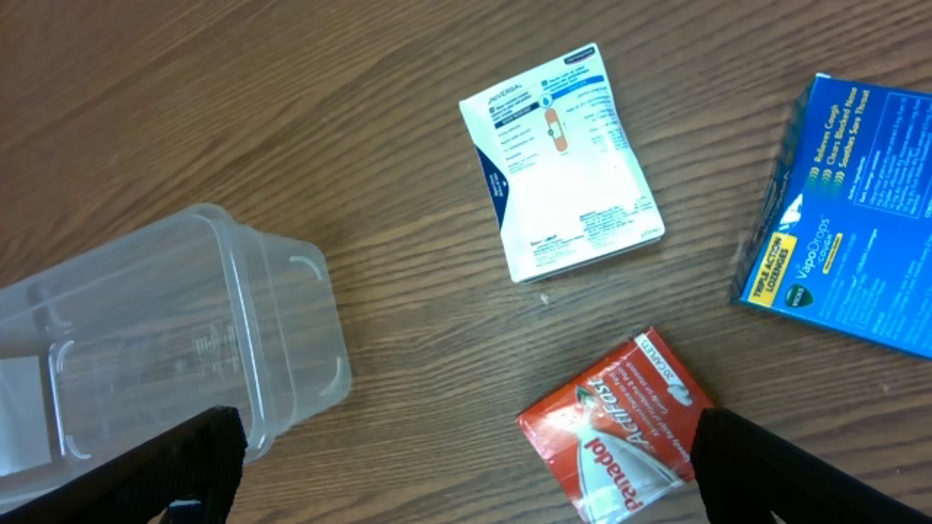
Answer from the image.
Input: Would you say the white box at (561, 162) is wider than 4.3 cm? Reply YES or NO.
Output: YES
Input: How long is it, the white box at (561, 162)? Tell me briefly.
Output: 11.0 cm.
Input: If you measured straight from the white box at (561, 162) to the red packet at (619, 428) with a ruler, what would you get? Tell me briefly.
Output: 13.8 cm
